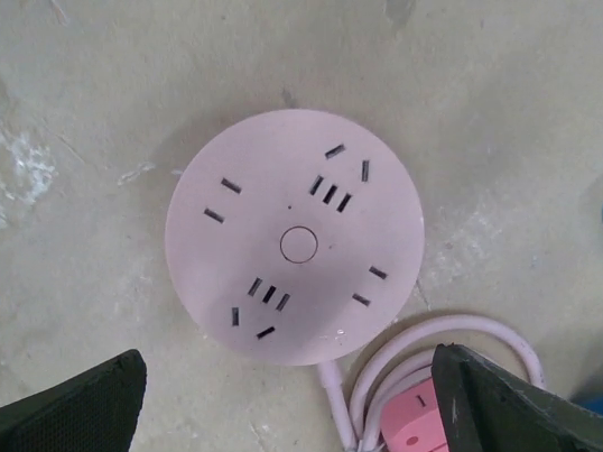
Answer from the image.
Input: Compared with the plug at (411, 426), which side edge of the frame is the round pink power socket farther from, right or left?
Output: right
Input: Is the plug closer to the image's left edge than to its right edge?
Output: no
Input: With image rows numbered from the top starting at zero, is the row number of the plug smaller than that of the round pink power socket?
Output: no
